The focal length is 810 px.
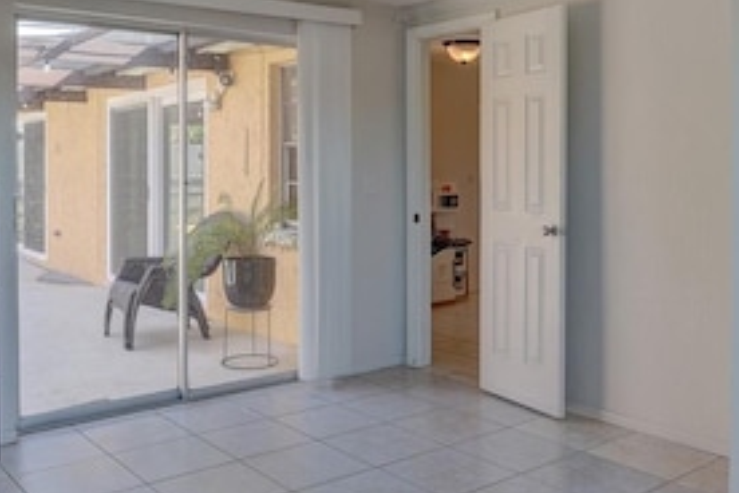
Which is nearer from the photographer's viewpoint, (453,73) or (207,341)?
(207,341)

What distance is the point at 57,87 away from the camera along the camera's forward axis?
4.32 m

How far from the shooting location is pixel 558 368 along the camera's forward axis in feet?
14.4

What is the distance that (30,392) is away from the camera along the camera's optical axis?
14.0 feet

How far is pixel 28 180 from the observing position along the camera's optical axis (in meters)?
4.07

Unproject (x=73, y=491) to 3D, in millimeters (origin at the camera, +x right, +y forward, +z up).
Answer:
(-1232, 3397, -1000)

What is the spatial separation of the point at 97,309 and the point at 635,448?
10.0ft

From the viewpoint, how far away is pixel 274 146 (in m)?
5.05

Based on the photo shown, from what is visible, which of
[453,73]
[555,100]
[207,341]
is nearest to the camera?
[555,100]

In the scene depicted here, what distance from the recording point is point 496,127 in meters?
4.63

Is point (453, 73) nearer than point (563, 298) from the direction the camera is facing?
No

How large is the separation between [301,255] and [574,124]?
178cm

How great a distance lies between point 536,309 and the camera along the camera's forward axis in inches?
177

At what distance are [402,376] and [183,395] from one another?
1.38m

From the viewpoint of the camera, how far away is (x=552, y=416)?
4.44 m

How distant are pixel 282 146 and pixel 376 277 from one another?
105cm

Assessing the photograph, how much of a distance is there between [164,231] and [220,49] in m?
1.13

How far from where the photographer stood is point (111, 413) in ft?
14.3

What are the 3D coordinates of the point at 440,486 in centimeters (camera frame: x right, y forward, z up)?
(29, 352, -98)

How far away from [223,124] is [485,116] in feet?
5.16

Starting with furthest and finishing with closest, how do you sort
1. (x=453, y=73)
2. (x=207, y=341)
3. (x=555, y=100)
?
(x=453, y=73) > (x=207, y=341) > (x=555, y=100)

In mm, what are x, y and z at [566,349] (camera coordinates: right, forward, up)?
(1055, 4506, -536)

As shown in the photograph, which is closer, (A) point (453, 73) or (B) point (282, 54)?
(B) point (282, 54)
